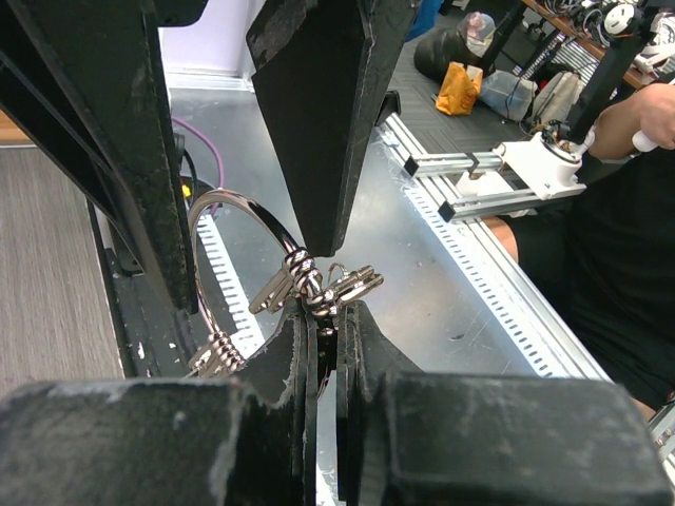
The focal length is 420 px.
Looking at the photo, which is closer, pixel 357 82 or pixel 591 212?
pixel 357 82

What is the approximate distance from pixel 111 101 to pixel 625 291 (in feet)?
2.904

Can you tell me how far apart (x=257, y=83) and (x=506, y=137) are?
10.685ft

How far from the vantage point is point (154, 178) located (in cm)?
8.1

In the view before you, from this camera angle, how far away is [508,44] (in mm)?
3463

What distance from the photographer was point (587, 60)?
3200 mm

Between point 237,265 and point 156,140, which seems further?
point 237,265

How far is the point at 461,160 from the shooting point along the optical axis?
2.627 feet

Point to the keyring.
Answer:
[229,196]

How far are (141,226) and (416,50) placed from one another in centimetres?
366.2

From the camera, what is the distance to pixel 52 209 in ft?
1.506

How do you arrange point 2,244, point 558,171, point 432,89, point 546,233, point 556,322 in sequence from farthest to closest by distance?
point 432,89, point 546,233, point 558,171, point 556,322, point 2,244

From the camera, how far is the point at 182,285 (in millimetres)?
101

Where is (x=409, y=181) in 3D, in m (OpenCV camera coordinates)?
(0.127, -0.131, 0.737)

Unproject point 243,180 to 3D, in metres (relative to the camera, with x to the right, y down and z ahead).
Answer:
(-0.136, -0.106, 0.592)

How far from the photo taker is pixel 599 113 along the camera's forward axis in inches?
30.67

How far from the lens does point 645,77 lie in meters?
2.063

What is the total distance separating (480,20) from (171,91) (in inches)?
112.23
